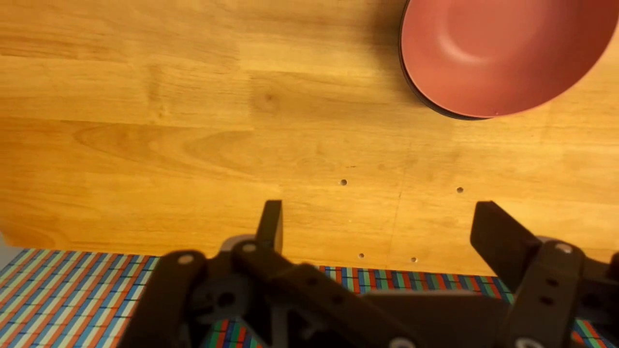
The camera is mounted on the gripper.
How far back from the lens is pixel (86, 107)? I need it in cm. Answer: 45.4
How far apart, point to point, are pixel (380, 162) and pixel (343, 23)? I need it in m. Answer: 0.182
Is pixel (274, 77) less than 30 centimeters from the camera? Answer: no
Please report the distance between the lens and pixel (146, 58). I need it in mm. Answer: 422
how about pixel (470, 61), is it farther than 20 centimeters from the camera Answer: yes
